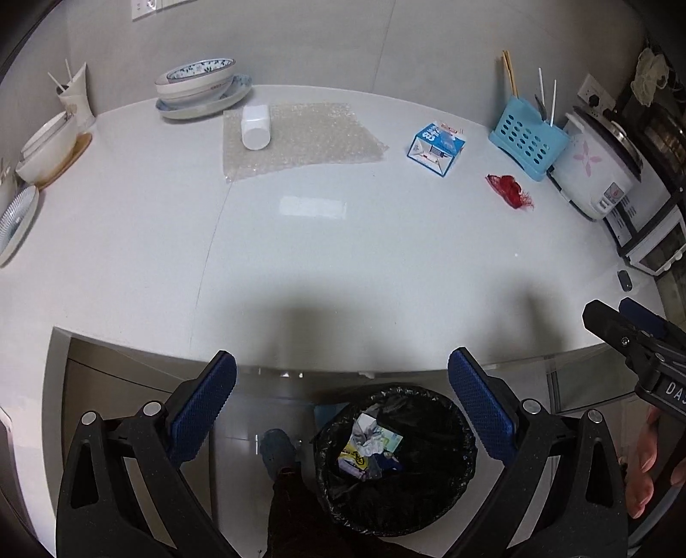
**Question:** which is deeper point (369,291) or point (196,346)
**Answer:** point (369,291)

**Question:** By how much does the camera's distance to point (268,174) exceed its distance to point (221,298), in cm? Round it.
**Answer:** approx. 8cm

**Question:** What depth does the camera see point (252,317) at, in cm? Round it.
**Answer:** approx. 21cm

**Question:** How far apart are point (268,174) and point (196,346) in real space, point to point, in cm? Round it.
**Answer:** approx. 21cm

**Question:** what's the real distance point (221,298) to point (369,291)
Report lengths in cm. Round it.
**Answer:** approx. 13cm

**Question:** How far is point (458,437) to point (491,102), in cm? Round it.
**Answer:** approx. 72cm

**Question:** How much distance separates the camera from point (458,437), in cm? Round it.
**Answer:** approx. 38cm

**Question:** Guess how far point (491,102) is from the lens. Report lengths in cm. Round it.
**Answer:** approx. 45cm

